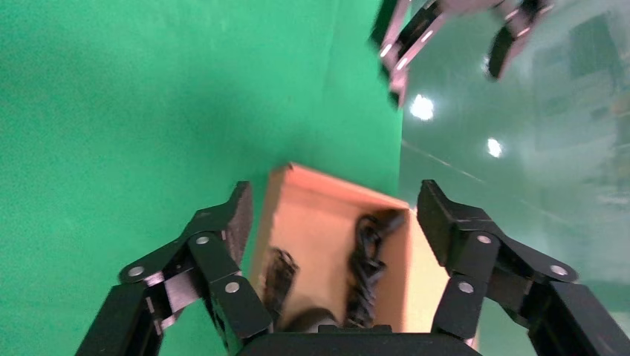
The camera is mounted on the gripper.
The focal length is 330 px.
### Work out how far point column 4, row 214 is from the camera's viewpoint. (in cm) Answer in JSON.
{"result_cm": 26.0}

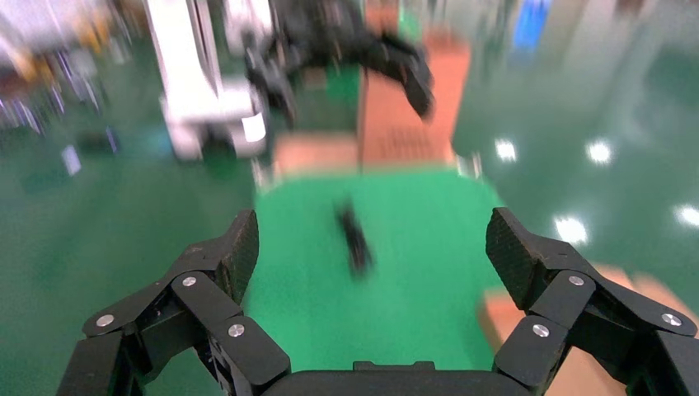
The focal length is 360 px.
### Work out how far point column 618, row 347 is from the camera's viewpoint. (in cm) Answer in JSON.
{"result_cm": 9.2}

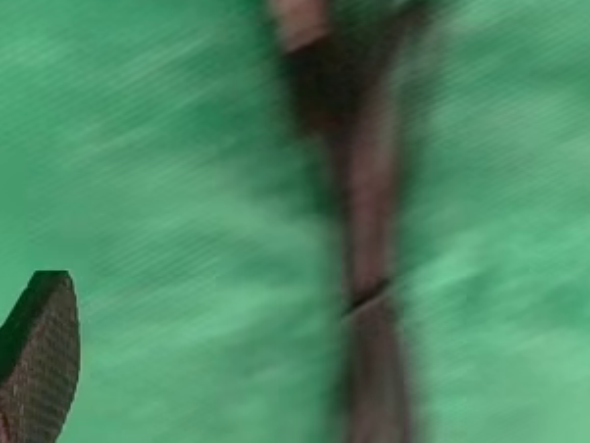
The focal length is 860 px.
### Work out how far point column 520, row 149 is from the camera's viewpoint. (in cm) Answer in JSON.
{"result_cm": 19.3}

